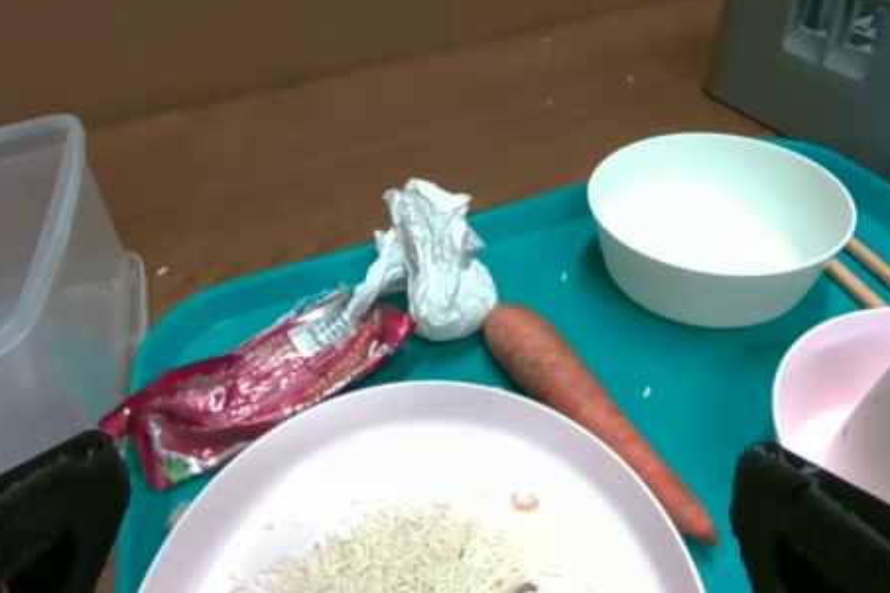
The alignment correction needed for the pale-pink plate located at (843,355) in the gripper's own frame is 160 millimeters right and 76 millimeters down.
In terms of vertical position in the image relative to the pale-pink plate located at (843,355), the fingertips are further down.
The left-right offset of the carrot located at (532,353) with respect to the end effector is 44 millimeters right.
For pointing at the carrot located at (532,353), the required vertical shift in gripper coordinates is down.
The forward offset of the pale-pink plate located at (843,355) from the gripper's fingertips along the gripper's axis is 131 millimeters.
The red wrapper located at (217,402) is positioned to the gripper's left.
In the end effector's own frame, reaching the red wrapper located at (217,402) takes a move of 90 millimeters left, 109 millimeters down and 142 millimeters forward.
